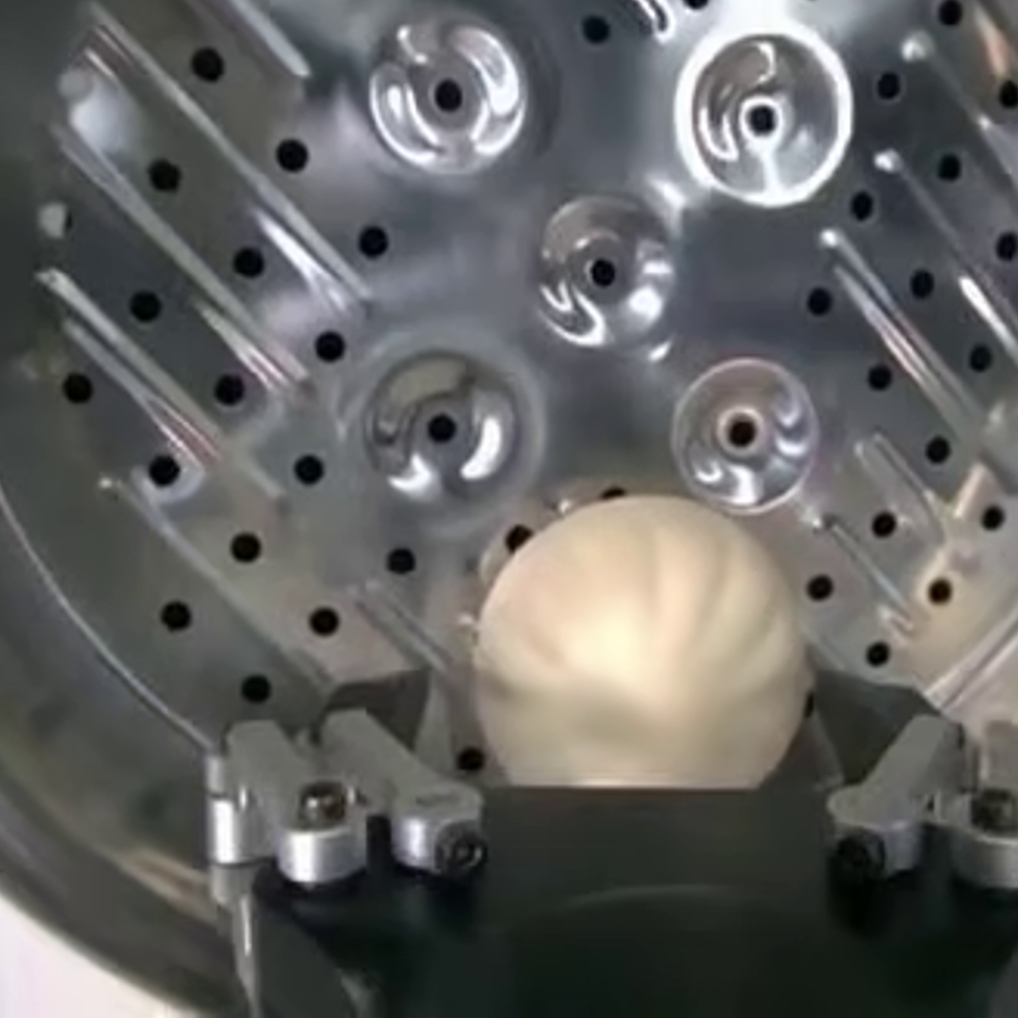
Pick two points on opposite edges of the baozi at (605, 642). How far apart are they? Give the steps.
Real size ≈ 7.6 cm
Edge pixels: (476, 642), (805, 642)
Size in pixels = 805 - 476 = 329 px
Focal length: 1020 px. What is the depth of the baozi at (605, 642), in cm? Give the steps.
Depth = focal length * real size / size in pixels = 1020 * 7.6 / 329 = 23.6 cm
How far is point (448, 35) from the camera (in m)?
0.217
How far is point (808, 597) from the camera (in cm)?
25.5
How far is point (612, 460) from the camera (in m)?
0.238
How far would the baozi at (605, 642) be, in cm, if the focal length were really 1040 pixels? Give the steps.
Depth = focal length * real size / size in pixels = 1040 * 7.6 / 329 = 24.0 cm
